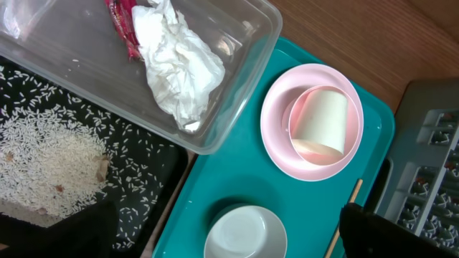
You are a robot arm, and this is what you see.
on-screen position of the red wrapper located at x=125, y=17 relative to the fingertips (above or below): Above.
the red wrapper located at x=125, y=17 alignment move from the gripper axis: Left: 12.5 cm and up: 7.1 cm.
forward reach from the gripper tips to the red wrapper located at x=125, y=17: 23.6 cm.
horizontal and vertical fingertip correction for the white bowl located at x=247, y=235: Right: 2.8 cm and down: 24.0 cm.
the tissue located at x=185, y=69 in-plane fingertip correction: Left: 5.7 cm and up: 1.1 cm.
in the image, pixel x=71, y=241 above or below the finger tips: Below.
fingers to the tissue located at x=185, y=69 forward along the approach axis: 23.0 cm.
